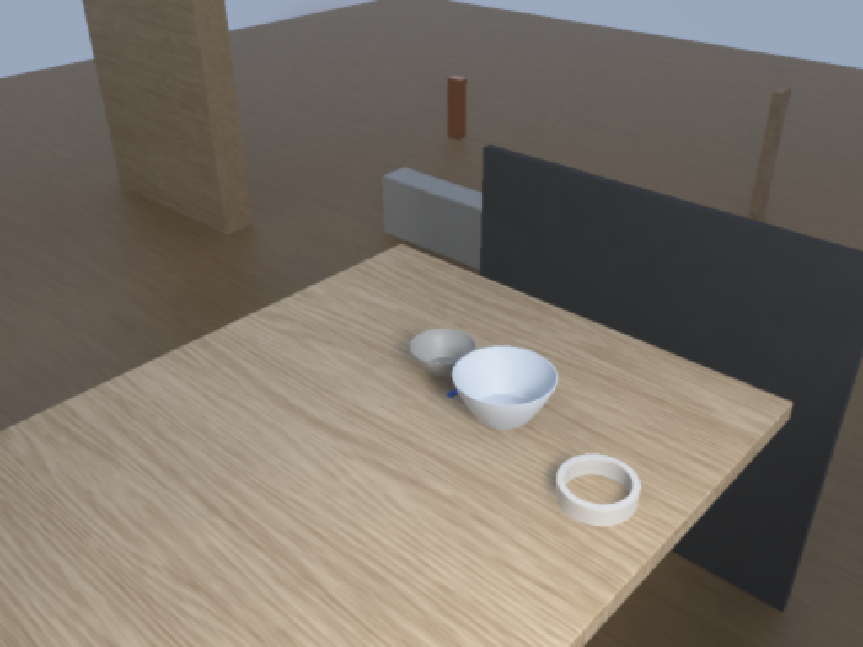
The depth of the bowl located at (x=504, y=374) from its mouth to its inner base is 5.6 centimeters.
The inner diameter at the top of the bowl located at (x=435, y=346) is 8.9 centimeters.
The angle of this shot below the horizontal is 31 deg.
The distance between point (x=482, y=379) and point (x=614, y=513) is 27.6 centimeters.
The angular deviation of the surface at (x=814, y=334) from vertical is 0 deg.
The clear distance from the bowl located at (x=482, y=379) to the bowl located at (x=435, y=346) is 2.2 centimeters.
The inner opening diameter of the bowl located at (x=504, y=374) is 12.8 centimeters.
